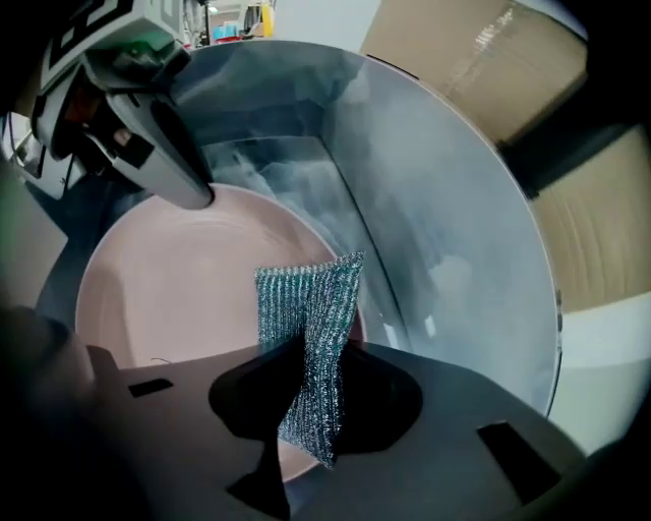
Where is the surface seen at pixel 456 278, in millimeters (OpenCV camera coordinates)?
(86, 13, 83)

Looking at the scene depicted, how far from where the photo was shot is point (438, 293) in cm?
9.9

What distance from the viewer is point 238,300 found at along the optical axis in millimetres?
112

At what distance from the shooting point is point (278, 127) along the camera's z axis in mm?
172

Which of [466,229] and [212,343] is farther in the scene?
[212,343]

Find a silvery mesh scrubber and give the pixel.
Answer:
(310,342)

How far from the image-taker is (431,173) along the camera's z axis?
80 millimetres

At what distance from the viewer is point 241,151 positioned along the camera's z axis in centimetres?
16.2

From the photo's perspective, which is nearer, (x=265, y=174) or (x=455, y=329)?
(x=455, y=329)

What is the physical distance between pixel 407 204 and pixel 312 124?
0.190 metres

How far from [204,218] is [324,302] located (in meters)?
0.122

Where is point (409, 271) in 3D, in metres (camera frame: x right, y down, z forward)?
(0.072, 0.010, 0.123)

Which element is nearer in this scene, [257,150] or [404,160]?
[404,160]

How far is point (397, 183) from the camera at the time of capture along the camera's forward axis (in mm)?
110

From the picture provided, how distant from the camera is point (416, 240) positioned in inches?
4.28

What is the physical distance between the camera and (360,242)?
0.536ft

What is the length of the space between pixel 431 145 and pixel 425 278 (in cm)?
9.5

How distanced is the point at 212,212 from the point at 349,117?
167mm
